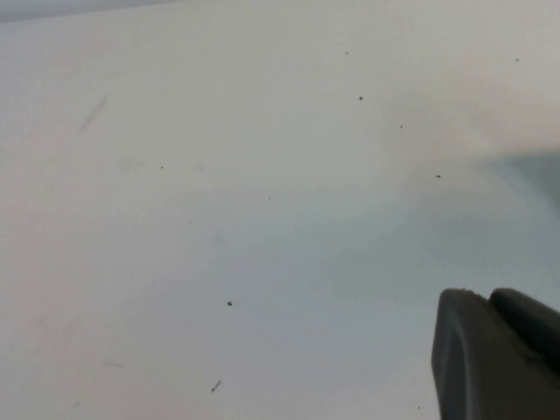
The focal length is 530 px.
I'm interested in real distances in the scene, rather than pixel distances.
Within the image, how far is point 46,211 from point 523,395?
0.358 meters

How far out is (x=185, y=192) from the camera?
35.7 cm

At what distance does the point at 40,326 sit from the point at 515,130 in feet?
1.029

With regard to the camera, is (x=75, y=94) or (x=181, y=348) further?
(x=75, y=94)

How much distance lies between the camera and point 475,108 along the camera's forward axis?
371 mm

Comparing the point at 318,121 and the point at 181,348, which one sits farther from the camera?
the point at 318,121

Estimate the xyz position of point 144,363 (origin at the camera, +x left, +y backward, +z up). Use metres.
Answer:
(0.066, -0.267, -0.074)

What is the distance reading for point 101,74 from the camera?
0.492 metres

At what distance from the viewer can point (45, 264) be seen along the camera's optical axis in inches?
12.97

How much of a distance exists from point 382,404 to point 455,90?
0.250 m

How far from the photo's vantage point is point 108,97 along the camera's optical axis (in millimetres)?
461

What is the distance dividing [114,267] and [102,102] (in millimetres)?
196

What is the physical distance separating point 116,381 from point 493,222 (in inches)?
8.50

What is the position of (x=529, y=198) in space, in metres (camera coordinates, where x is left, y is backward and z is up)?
(-0.144, -0.303, 0.011)

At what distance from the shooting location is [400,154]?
34.9 centimetres

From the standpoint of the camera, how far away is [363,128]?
0.375 meters

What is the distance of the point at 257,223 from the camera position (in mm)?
325

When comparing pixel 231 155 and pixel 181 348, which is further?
pixel 231 155

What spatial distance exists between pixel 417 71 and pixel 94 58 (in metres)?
0.306

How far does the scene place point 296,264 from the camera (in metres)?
0.297

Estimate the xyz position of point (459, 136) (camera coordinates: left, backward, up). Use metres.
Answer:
(-0.121, -0.352, 0.054)
